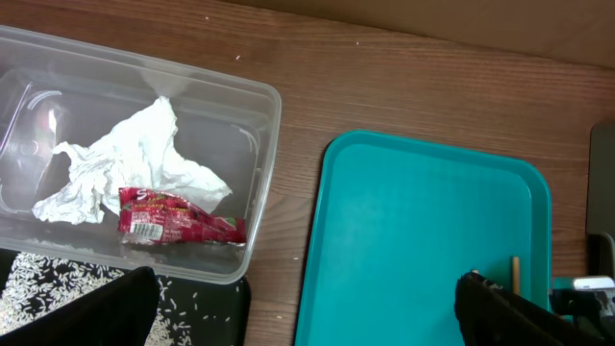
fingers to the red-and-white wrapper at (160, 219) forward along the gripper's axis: 20.2 cm
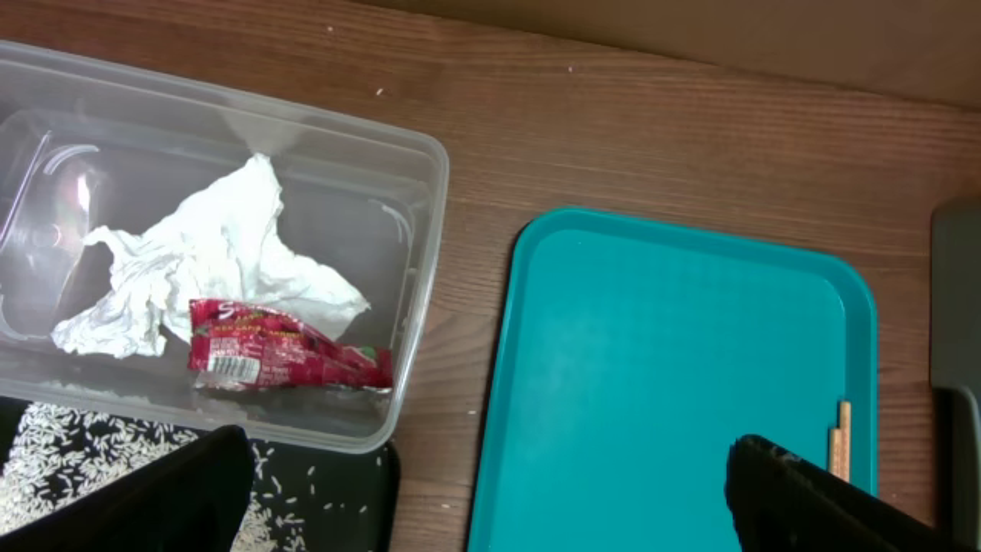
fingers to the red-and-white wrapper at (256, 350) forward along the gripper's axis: 20.2 cm
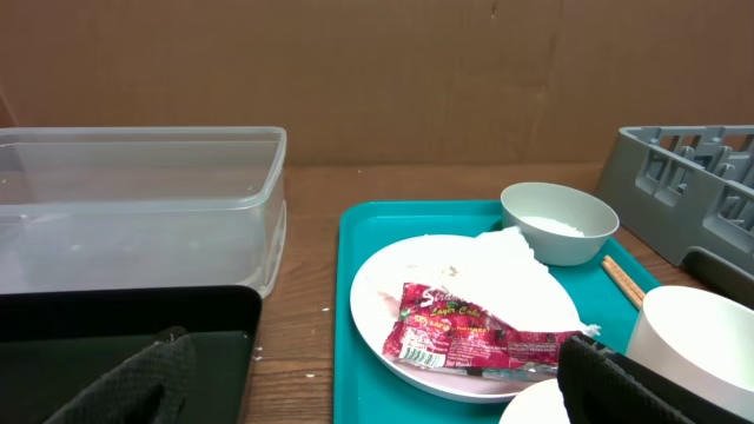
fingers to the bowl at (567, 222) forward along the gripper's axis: 32.1 cm
